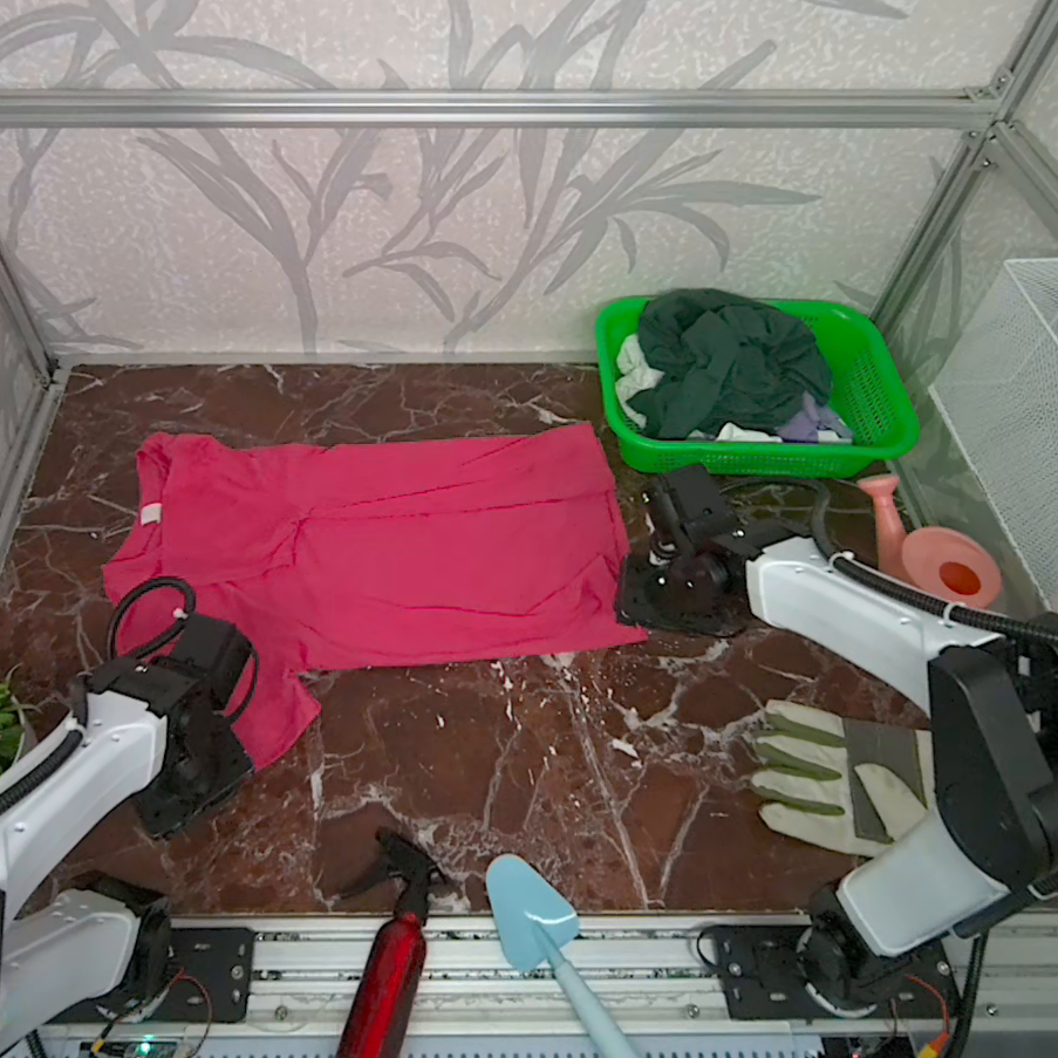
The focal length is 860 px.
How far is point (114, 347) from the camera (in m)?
1.269
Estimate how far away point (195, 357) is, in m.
1.279
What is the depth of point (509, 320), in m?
1.242
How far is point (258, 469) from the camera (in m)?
1.089
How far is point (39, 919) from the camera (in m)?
0.580
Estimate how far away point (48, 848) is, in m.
0.497
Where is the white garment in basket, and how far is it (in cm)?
(636, 375), 118.6 cm
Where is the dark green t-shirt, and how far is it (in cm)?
(724, 357), 106.5 cm
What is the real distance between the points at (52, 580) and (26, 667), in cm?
10.8
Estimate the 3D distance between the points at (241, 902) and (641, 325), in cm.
82.9
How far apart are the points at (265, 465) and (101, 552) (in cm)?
22.2
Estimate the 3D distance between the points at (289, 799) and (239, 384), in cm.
58.6
